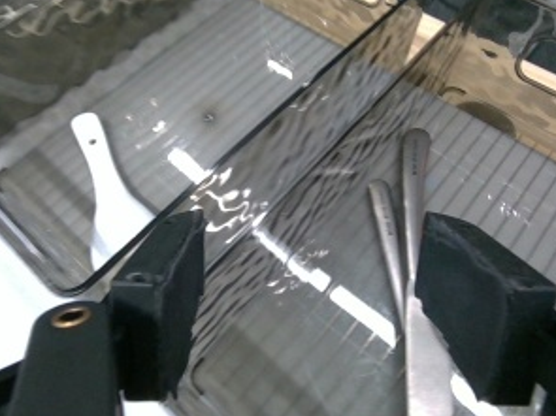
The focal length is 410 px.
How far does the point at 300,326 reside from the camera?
0.692ft

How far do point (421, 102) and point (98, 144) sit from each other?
0.689 feet

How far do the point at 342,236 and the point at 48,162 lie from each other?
0.20m

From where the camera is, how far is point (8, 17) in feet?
0.75

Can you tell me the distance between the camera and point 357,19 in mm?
293

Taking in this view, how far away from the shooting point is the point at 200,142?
26.8 cm

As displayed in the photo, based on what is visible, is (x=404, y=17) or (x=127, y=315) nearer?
(x=127, y=315)

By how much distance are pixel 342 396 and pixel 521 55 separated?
0.22 m

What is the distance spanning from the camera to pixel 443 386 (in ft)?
0.64

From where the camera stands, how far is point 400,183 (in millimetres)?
248

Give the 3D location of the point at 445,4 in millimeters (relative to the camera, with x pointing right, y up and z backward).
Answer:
(99, 120, -242)

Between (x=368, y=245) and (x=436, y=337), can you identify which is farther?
(x=368, y=245)

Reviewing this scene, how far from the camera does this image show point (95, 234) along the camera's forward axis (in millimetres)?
227

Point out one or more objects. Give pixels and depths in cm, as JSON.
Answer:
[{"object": "white spoon", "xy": [106, 204], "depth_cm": 23.7}]

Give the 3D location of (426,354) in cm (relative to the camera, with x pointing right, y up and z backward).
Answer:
(7.3, -7.2, -20.2)

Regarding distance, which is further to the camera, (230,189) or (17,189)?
(17,189)

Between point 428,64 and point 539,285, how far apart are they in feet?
0.61

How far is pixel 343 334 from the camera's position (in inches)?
8.22
